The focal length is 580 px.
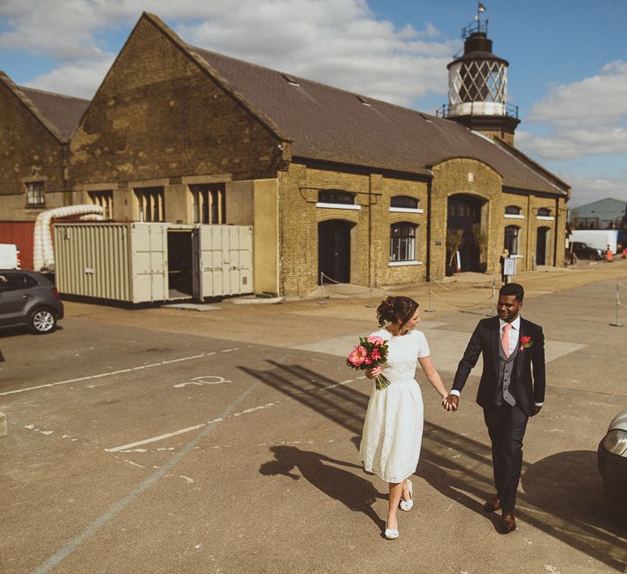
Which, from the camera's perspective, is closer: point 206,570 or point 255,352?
point 206,570

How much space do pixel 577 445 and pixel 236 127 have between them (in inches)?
709

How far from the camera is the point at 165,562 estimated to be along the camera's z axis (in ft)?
13.4

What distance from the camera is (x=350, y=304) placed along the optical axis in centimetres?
2002

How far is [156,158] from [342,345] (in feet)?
52.3

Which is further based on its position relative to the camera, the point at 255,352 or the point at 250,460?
the point at 255,352

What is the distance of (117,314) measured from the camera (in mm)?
17469

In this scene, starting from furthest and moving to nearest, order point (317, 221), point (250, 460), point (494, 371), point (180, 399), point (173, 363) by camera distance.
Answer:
point (317, 221)
point (173, 363)
point (180, 399)
point (250, 460)
point (494, 371)

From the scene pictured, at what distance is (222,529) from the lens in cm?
456

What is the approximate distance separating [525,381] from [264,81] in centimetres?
2407

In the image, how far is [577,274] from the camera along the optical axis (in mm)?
35000

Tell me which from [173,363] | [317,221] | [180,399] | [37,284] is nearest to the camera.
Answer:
[180,399]

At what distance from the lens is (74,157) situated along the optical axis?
2878 centimetres

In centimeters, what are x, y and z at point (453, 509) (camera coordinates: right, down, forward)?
(119, 190, 496)

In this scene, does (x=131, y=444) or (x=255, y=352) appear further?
(x=255, y=352)

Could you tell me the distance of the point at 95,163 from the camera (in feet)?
90.9

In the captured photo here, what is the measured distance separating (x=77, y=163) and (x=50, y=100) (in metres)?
9.16

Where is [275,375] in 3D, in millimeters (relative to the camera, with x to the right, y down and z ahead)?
(-642, 1479, 9734)

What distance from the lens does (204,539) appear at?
174 inches

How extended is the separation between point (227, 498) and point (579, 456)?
3.70 m

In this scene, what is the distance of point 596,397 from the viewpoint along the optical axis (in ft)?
27.5

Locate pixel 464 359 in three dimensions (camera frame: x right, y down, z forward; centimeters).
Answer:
(127, 61, 488)

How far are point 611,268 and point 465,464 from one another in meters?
40.0
